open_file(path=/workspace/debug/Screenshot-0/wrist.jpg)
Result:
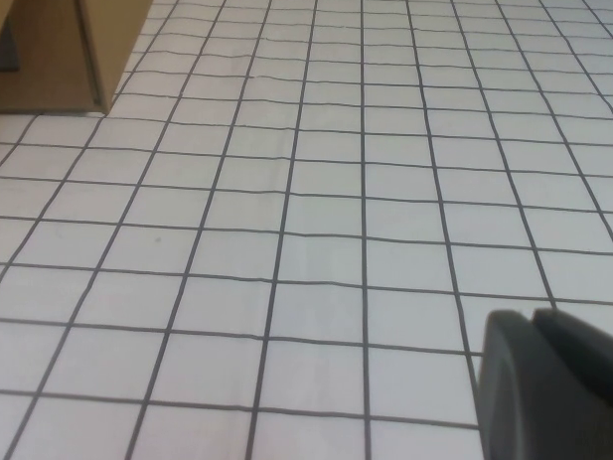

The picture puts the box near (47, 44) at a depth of 41.1 cm.
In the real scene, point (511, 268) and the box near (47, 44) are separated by 33.3 cm, point to point.
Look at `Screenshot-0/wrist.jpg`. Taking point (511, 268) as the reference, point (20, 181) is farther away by 5.5 cm.
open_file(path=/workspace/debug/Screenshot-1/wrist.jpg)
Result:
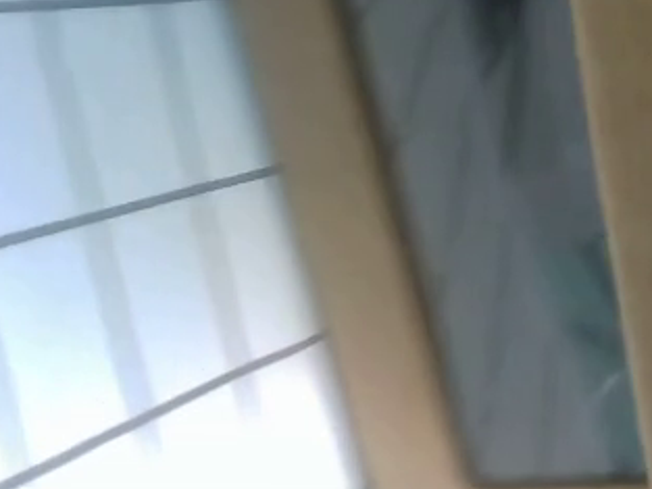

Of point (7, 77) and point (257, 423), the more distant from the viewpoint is point (257, 423).
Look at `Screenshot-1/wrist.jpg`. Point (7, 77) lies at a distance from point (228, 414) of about 10.3 cm.
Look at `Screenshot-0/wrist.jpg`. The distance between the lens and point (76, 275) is 31.8 cm.
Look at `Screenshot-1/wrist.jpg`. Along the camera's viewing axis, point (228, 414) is 32.1 cm out.
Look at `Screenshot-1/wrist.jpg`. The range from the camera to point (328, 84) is 33.0 cm.
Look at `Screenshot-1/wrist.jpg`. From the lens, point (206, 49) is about 33.3 cm away.
